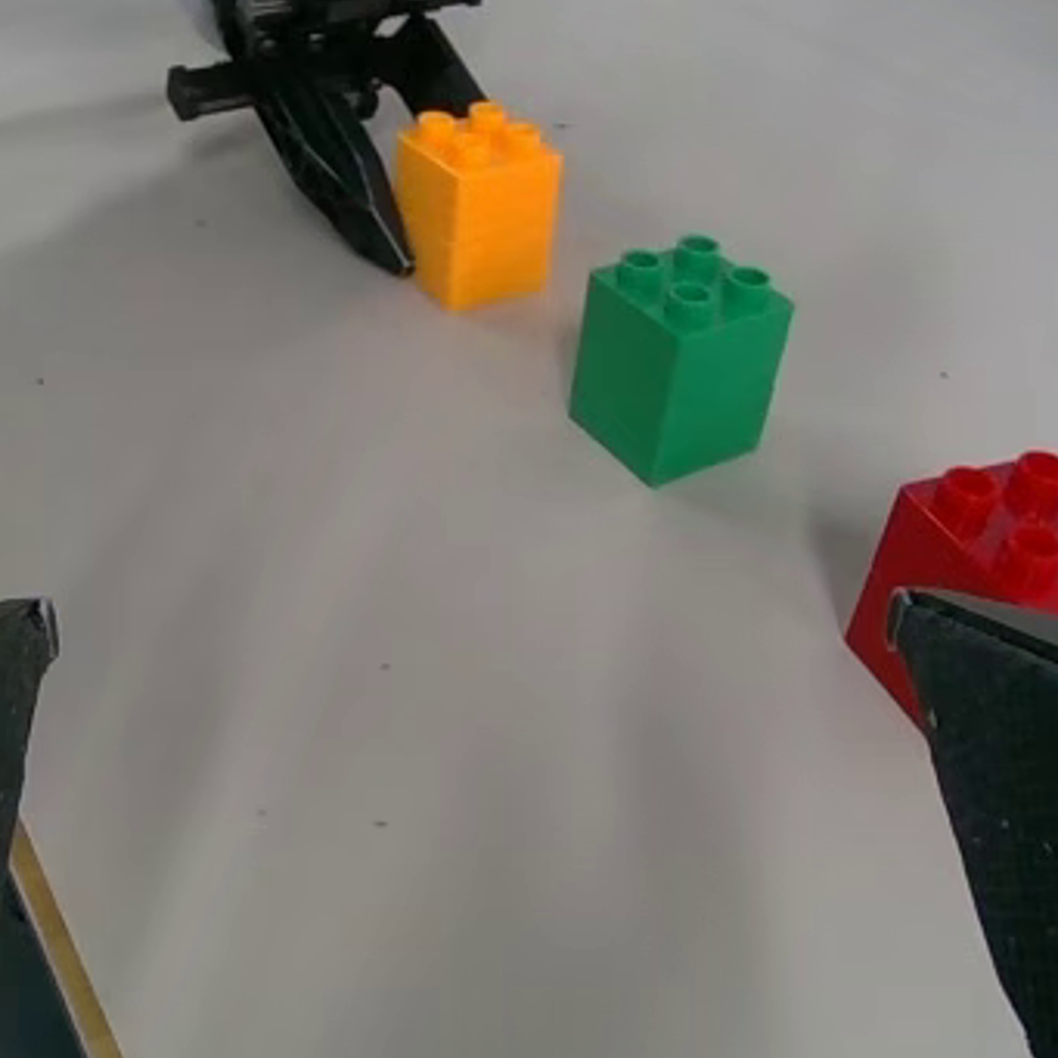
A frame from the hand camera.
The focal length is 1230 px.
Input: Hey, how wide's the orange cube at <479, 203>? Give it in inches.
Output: 1.6
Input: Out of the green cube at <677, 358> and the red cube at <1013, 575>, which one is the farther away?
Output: green cube
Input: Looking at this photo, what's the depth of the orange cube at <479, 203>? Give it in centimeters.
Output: 30.6
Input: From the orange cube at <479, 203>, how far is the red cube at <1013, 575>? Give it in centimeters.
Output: 16.2
